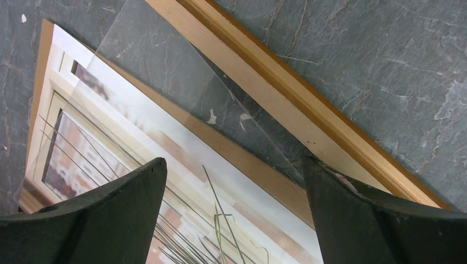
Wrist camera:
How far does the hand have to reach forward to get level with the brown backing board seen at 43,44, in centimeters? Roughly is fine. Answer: Approx. 11 cm.
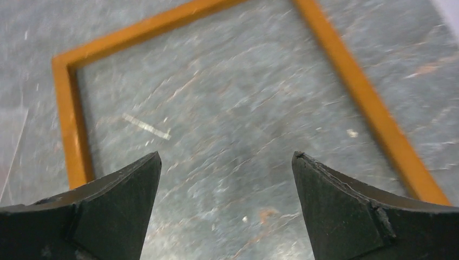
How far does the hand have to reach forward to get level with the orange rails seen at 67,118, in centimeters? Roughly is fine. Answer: Approx. 10 cm.
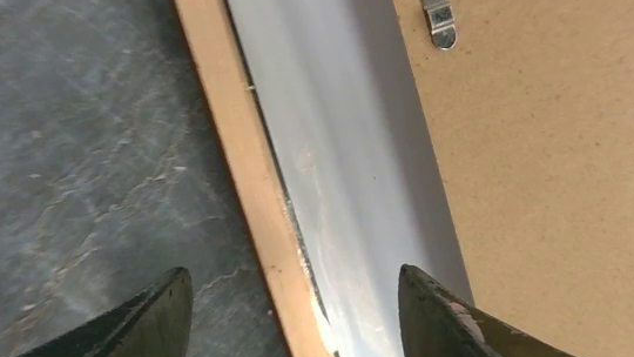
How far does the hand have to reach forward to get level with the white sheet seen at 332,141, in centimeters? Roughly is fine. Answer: Approx. 9 cm.
